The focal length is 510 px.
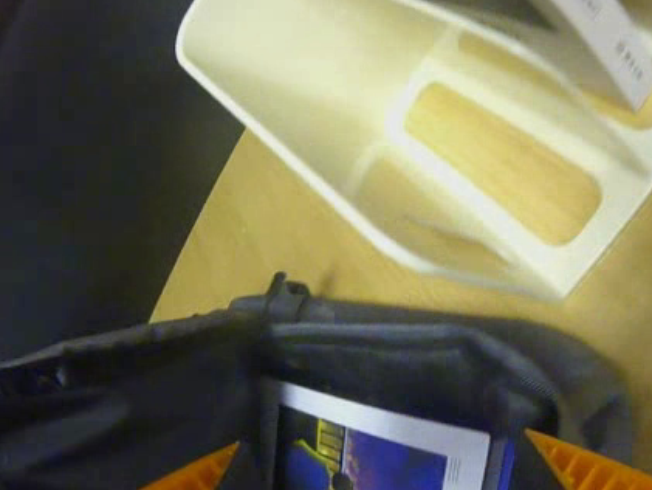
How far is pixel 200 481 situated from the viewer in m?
0.119

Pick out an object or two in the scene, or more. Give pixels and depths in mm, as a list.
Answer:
- white bookshelf (360, 78): 336 mm

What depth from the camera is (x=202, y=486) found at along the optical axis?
0.116 meters

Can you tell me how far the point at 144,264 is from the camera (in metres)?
0.662

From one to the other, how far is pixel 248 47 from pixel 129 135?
11.05 inches

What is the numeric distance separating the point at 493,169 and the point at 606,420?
180 millimetres

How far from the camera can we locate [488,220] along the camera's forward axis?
288 millimetres

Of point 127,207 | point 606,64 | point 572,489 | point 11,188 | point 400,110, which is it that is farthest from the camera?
point 127,207

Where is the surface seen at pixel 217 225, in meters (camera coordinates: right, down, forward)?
(-0.133, -0.027, 0.597)

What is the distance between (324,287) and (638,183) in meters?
0.263

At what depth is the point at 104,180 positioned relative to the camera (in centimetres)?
53.5

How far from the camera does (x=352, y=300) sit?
14.97 inches

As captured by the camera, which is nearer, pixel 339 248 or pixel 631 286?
pixel 631 286

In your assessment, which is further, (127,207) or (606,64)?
(127,207)

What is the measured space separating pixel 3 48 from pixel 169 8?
17.4cm

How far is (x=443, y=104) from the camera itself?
331mm

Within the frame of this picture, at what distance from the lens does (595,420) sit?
0.636 ft

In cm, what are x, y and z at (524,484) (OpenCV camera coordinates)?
(5.7, 8.0, 12.1)
